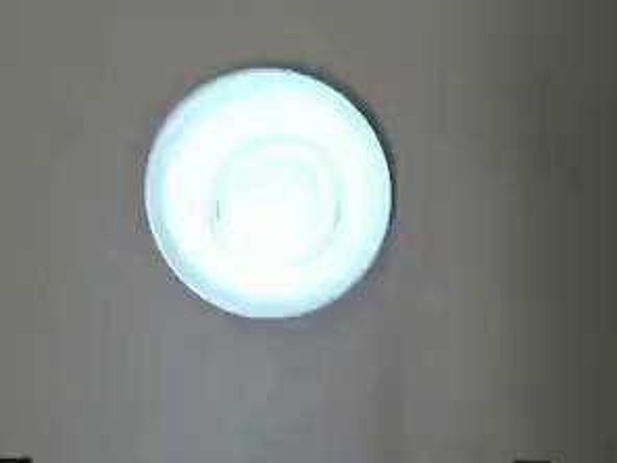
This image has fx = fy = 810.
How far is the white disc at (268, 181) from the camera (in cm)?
61.2
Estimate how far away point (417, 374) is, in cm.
62.5
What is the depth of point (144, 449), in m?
0.646
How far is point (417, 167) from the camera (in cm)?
61.7
